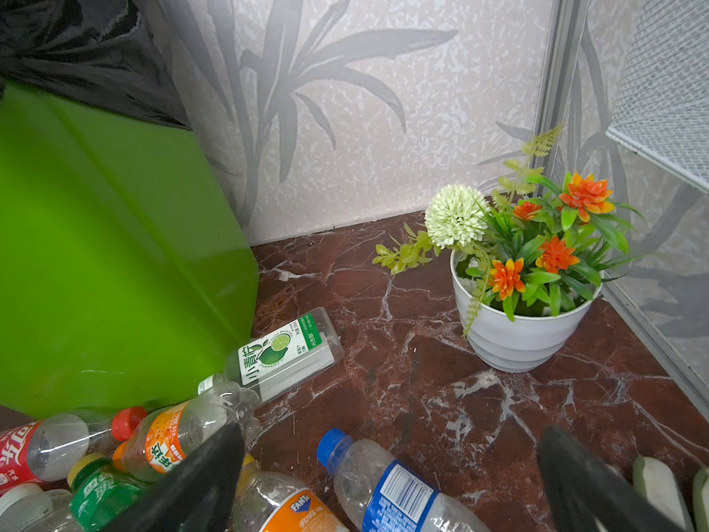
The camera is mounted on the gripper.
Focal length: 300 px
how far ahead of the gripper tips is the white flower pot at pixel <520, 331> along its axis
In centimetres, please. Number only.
13.7

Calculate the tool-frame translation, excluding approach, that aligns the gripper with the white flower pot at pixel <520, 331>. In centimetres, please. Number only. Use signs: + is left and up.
[-11.4, -6.9]

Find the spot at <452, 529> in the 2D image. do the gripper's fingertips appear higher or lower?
higher

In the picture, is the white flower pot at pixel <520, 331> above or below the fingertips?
above

